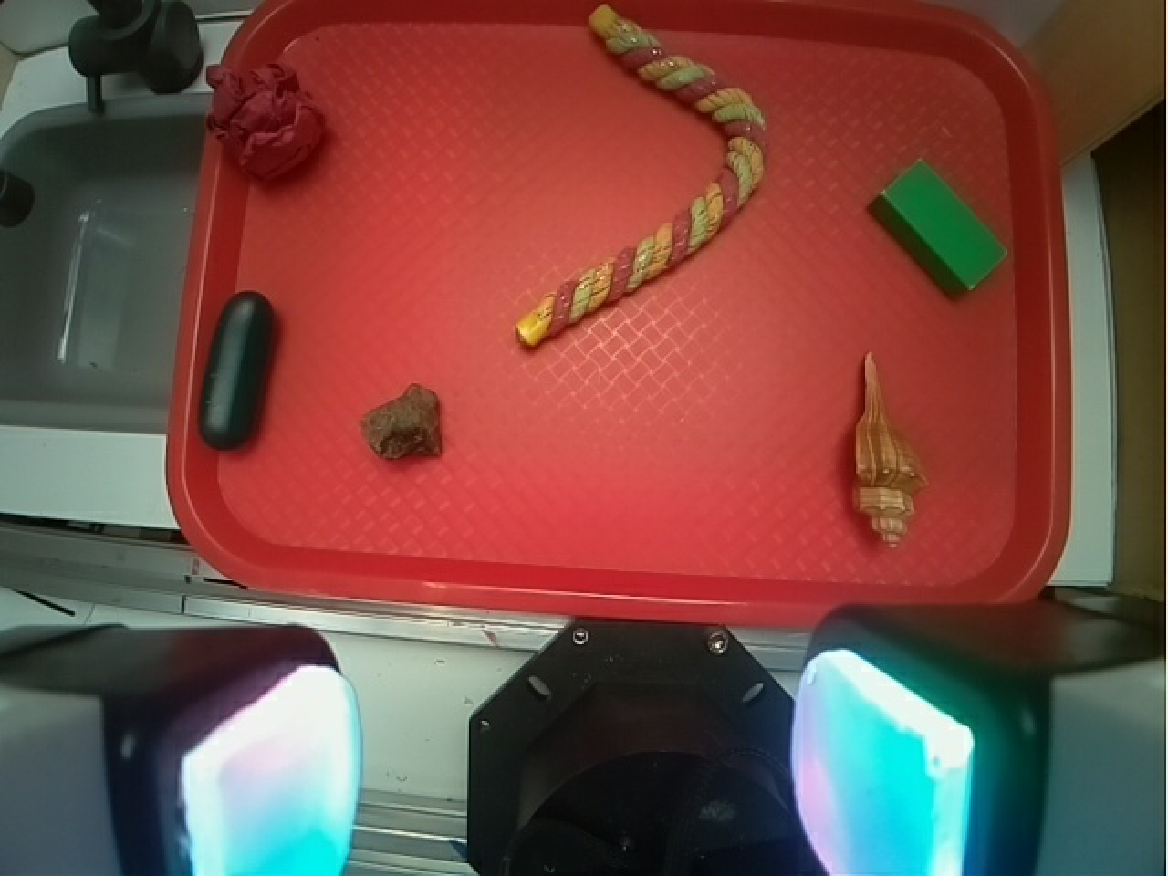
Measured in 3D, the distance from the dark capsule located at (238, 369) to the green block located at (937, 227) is 32.5 centimetres.
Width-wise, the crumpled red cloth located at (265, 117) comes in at 5.1 centimetres.
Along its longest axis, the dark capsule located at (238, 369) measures 7.1 centimetres.
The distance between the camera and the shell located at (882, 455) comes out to 25.4 centimetres.
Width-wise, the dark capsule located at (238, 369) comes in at 2.5 centimetres.
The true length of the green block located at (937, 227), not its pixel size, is 6.2 centimetres.
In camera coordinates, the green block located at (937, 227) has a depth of 26.8 centimetres.
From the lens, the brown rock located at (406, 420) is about 25.2 centimetres away.
